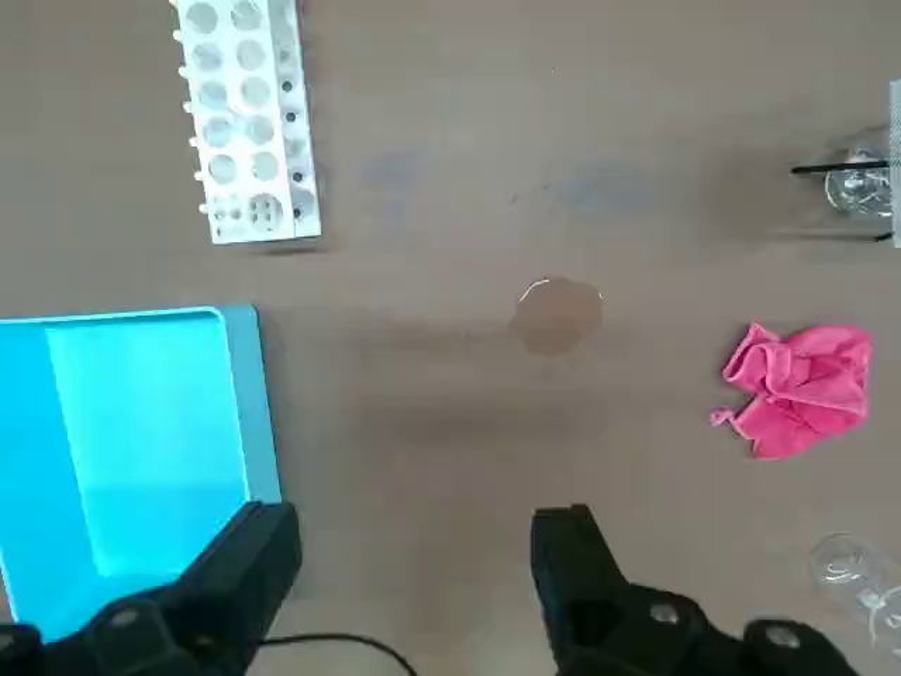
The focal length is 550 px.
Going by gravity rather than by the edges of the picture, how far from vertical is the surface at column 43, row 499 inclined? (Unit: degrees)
3
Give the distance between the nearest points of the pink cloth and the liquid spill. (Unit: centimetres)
14
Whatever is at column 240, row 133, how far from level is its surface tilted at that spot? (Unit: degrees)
6
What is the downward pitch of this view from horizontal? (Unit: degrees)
79
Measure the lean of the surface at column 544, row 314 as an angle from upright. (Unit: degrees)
90
